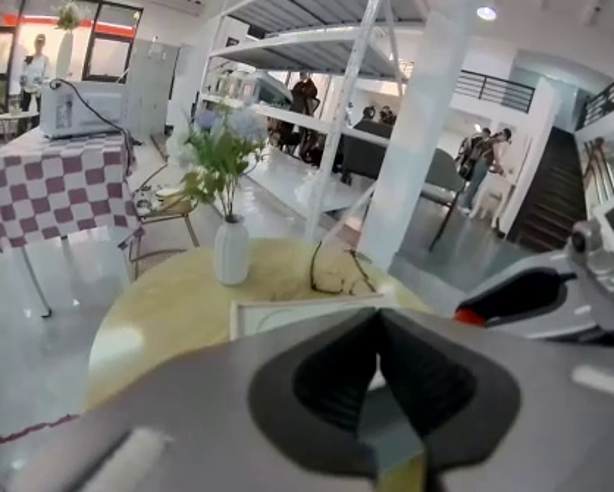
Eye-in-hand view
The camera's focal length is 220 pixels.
how far apart pixel (563,165) and pixel (235,176)
[m] No need to be exact. About 5.6 m.
Could you tell me how far apart pixel (514,49) and pixel (254,5) really are (m)? No need to be exact. About 7.3 m.
Could you estimate how far pixel (514,49) is from the camera (m)? No need to be exact. About 2.8 m.
Find the depth of pixel (235,176). [m] No need to be exact. About 0.4 m.
Which has the lower depth value, pixel (310,147) or pixel (254,5)? Pixel (254,5).
Pixel (464,34): more than 0.3 m from the lens or not? Yes.
distance from camera to pixel (282,184) (m)? No need to be exact. About 1.4 m.
how far away is pixel (563,165) from the camera in this shot
[m] No need to be exact. About 2.3 m.
